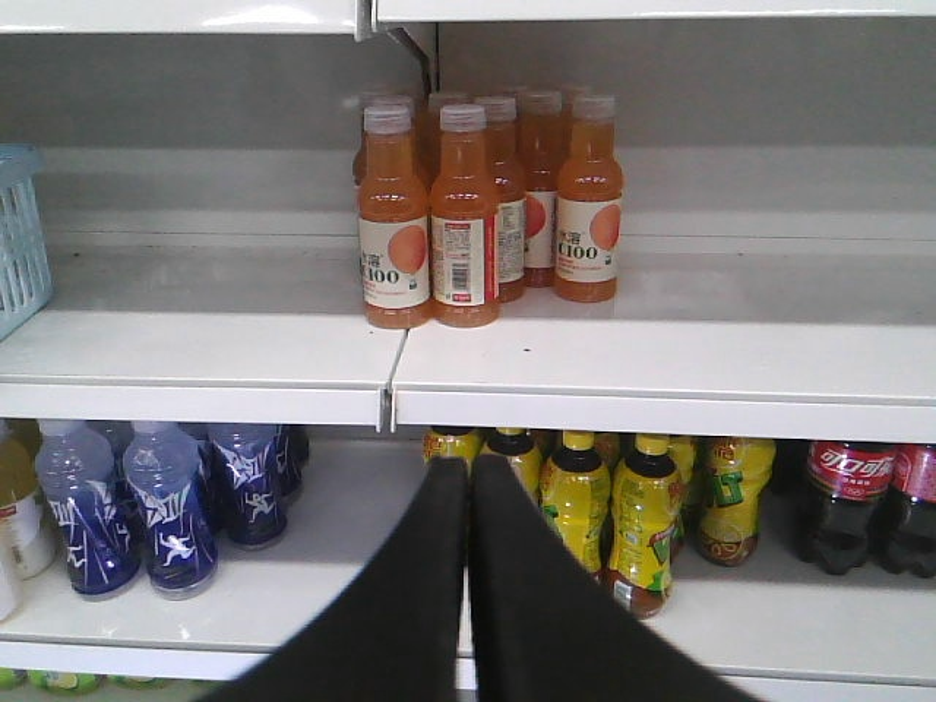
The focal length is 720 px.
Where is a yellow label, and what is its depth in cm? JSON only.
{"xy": [645, 503], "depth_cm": 67.8}
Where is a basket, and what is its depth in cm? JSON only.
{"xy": [24, 263], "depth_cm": 68.0}
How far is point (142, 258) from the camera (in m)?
0.86
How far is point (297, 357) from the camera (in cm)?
63.0
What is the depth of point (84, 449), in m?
0.71
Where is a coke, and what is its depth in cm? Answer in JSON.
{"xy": [846, 471], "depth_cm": 72.8}
